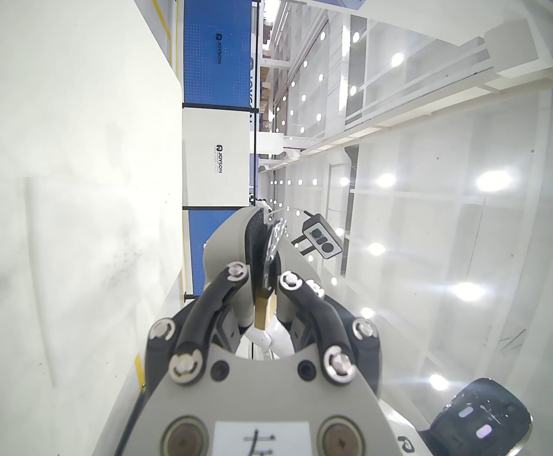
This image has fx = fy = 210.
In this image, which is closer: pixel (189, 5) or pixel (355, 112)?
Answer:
pixel (189, 5)
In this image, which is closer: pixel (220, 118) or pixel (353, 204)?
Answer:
pixel (220, 118)
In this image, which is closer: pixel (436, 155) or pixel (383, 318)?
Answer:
pixel (436, 155)
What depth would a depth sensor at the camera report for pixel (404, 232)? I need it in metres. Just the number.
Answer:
6.40
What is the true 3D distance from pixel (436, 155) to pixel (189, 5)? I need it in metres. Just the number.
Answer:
6.44
